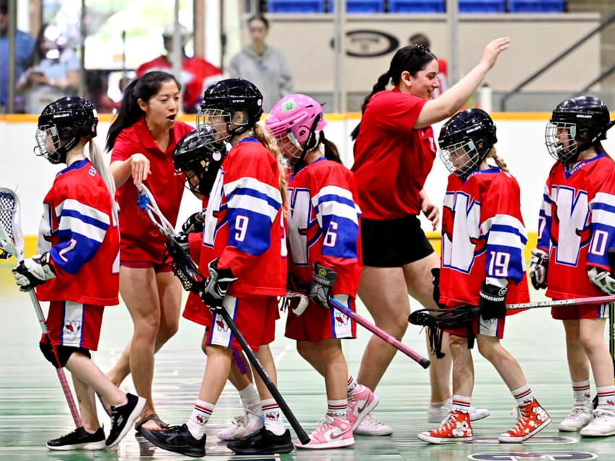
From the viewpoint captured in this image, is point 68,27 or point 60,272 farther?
point 68,27

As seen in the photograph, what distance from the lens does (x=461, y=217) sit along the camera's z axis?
8.65 meters

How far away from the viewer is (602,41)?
23.1 m

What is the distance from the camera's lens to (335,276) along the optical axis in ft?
26.8

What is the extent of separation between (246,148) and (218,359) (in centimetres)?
80

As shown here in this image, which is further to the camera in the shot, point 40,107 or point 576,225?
point 40,107

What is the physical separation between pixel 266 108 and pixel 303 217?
1344cm

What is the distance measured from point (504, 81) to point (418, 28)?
49.7 inches

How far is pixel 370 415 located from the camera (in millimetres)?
9273

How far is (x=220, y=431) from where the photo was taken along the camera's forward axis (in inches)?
358

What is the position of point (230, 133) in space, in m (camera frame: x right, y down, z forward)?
(-0.30, -0.37, 8.24)

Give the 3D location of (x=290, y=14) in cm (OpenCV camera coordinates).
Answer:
(-18, -231, 2297)

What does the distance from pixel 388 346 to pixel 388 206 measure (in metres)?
0.64

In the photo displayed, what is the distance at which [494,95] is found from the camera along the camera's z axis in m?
22.2

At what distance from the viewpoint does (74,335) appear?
324 inches

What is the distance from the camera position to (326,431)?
847 centimetres

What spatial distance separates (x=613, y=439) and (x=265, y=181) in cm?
186

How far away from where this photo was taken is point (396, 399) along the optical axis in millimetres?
10390

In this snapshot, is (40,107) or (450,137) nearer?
(450,137)

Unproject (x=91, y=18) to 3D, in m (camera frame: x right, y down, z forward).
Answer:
(-2.18, -2.15, 21.80)

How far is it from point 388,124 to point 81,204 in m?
1.55
